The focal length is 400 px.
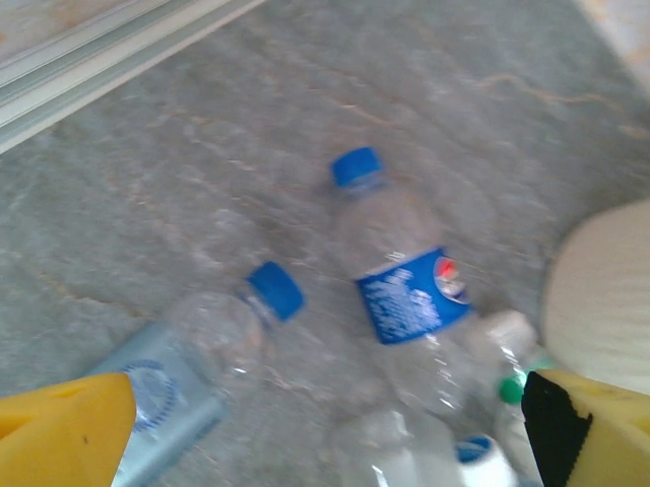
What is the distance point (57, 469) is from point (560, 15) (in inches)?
18.78

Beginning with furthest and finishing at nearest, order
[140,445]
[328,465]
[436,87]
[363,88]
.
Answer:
[436,87]
[363,88]
[328,465]
[140,445]

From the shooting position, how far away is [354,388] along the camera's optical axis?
0.252 m

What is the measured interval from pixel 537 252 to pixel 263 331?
0.234 meters

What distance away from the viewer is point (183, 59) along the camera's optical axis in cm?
25.3

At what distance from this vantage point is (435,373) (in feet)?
0.713

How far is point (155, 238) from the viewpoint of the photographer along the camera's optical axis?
23.1 cm

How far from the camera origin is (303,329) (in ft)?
0.813

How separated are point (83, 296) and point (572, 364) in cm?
31.5

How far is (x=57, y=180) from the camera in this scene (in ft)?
0.722

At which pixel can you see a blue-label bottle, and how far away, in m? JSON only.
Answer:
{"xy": [406, 294], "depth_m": 0.214}

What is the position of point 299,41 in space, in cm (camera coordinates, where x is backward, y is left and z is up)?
(-28.1, 1.5, 14.4)

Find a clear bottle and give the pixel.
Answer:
(204, 355)

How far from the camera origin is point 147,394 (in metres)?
0.166

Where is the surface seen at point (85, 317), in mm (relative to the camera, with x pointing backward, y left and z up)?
(-214, 126, -39)

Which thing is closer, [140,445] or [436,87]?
[140,445]

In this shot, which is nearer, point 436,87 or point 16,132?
point 16,132

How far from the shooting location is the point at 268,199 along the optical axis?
0.255m

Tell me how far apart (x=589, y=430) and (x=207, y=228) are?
210 mm
